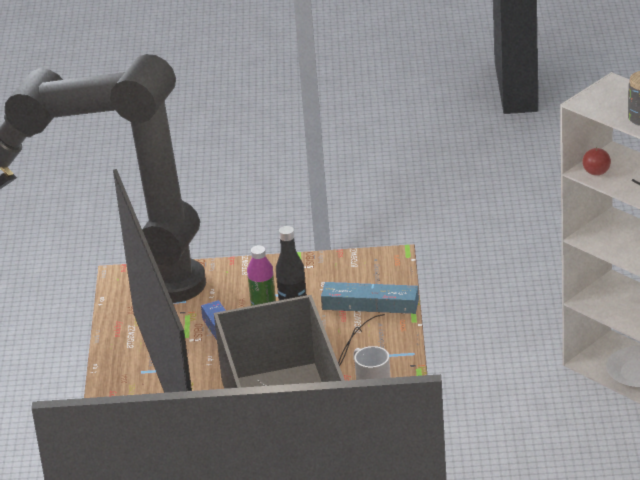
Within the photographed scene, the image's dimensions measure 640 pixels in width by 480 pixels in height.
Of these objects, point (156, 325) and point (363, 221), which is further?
point (363, 221)

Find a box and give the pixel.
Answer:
(370, 297)

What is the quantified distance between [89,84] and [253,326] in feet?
2.010

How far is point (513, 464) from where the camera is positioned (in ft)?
18.064

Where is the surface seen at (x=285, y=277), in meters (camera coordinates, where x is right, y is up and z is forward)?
(-0.071, -0.077, 4.572)

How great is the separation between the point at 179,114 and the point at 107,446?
318.4 centimetres

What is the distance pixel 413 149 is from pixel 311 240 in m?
0.555

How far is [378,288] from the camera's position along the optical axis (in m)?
4.683

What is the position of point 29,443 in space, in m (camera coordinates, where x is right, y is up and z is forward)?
(-0.746, -0.523, 5.706)

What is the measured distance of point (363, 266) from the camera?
4818 millimetres

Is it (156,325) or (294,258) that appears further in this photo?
(294,258)

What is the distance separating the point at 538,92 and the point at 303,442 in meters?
3.236

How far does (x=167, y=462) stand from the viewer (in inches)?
155.75

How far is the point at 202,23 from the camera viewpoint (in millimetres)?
7511

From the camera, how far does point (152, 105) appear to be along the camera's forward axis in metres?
4.480

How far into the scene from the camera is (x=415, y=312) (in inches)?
183.38

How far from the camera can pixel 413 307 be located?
4651 mm

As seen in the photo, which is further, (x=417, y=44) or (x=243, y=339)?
(x=417, y=44)
